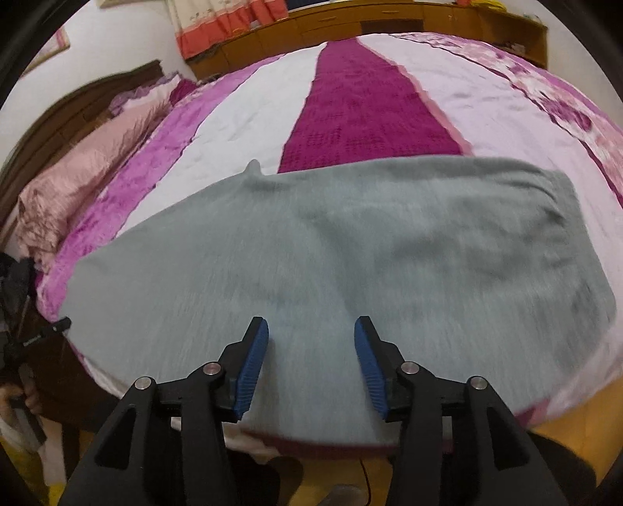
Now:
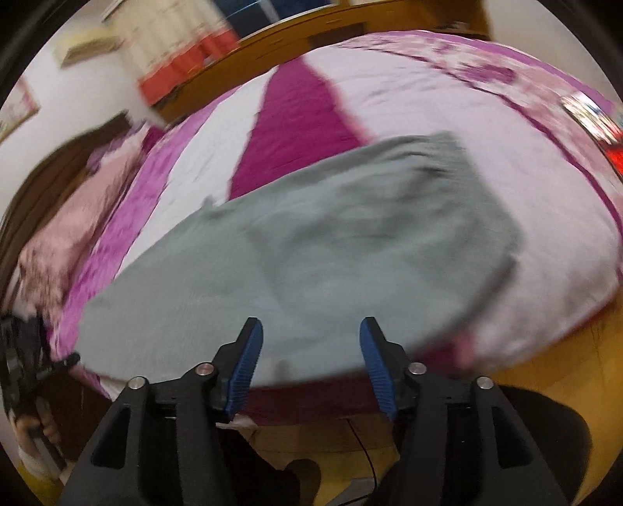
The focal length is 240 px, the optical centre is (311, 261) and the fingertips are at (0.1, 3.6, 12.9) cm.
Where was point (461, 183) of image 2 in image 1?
[573, 237]
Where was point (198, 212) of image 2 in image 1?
[240, 177]
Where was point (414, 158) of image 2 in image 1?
[539, 194]
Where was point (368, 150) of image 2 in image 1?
[483, 164]
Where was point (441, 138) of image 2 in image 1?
[558, 179]
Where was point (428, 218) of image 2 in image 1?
[543, 268]
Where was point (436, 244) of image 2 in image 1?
[545, 298]
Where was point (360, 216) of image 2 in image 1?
[477, 245]
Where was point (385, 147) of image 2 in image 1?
[503, 168]
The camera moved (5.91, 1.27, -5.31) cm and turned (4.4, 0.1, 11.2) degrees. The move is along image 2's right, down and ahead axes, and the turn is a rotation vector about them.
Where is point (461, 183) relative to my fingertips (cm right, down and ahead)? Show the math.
In image 1: (573, 237)
Lens distortion: too large to triangulate
Depth by eye ≈ 13.6 cm
Right of the camera ≈ 10.3 cm
Down from the camera ≈ -5.4 cm
From the fingertips = (right, down, depth) − fingertips = (10.3, -5.4, 13.6) − (0.1, 3.6, 12.9) = (10.2, -9.0, 0.7) cm
Between the fingers? no
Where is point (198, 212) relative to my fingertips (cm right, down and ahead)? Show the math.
In image 1: (240, 177)
Lens distortion: too large to triangulate
Depth by eye ≈ 27.3 cm
Right of the camera ≈ -14.2 cm
Down from the camera ≈ -6.2 cm
From the fingertips = (right, down, depth) − fingertips = (-14.2, -6.2, 27.3) − (0.1, 3.6, 12.9) = (-14.3, -9.8, 14.4) cm
Between the fingers? no
